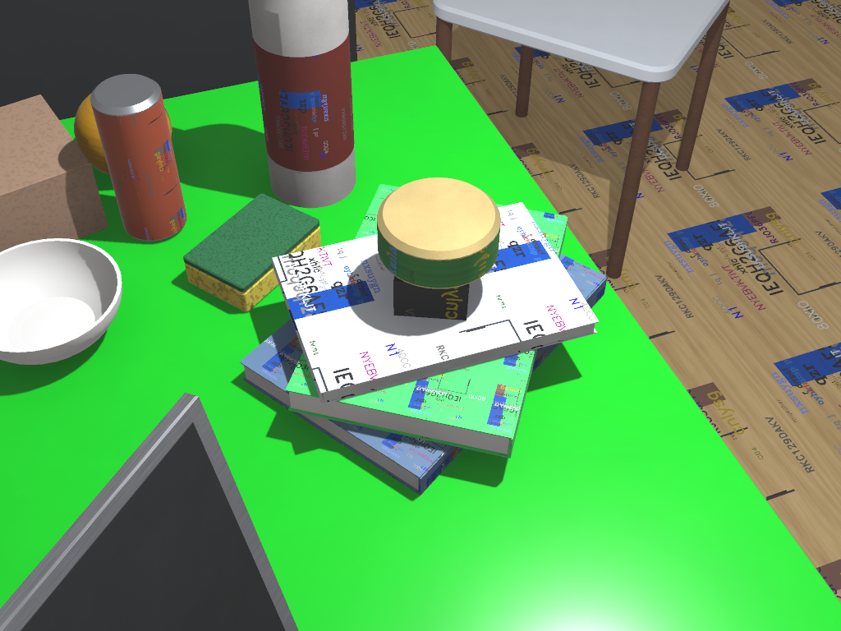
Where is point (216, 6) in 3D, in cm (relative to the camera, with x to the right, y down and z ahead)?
(-26.0, -39.3, 130.1)

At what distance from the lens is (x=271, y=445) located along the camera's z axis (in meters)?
0.71

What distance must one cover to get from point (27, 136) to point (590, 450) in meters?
0.52

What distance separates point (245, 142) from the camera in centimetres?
95.3

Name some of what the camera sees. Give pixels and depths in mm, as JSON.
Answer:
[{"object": "bowl", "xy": [55, 299], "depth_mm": 802}, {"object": "sponge", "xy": [250, 251], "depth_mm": 807}]

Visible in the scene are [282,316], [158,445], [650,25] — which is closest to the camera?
[158,445]

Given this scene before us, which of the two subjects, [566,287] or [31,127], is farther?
[31,127]

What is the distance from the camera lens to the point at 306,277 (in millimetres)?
750

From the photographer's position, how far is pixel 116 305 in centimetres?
75.1

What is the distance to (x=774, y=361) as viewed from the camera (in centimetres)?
179.2

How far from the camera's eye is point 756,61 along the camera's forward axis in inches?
96.88

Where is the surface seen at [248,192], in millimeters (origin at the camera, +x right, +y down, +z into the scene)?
(-152, -109, 902)

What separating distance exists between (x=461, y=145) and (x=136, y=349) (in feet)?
1.18

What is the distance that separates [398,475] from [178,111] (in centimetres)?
47.9

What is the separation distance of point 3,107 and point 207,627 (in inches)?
21.74

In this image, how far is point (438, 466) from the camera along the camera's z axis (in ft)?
2.25

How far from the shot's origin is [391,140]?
95.7cm

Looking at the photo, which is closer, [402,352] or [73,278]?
[402,352]
